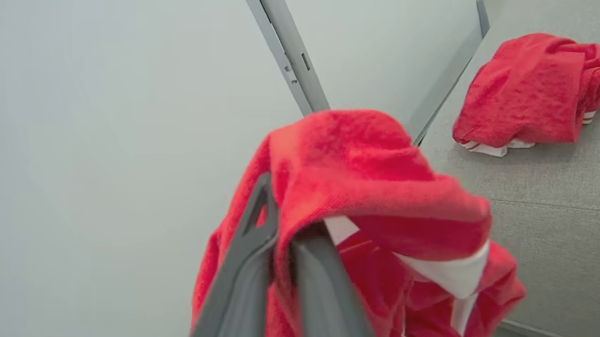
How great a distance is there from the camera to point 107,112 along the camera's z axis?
0.40 meters

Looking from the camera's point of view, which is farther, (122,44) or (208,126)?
(208,126)

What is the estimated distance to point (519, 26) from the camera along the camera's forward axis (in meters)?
0.67

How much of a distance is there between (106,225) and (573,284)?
54.8cm

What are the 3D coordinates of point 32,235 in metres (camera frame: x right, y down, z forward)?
(-0.289, 0.071, 0.346)

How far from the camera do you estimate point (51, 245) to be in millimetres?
360

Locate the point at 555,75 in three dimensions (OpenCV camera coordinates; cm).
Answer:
(27.7, -10.1, 39.9)

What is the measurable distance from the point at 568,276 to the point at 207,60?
522 mm

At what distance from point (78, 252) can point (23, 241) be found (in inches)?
2.30

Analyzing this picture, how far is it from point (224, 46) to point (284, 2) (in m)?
0.15

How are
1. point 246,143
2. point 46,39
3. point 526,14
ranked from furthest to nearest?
point 526,14, point 246,143, point 46,39

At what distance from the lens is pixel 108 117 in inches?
15.76

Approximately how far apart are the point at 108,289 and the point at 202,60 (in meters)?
0.33

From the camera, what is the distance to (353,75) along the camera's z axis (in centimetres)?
73.2

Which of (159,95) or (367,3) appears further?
(367,3)

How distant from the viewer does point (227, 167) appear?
0.53 metres

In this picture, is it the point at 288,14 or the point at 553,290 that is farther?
the point at 288,14

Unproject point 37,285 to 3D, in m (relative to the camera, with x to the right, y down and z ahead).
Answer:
(-0.291, 0.130, 0.351)

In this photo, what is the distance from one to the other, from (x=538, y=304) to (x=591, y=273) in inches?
3.52

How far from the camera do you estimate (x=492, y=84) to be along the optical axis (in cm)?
44.9

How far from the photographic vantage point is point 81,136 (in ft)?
1.24

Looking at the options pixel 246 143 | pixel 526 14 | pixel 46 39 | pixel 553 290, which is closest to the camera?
pixel 46 39

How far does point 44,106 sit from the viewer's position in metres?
0.35
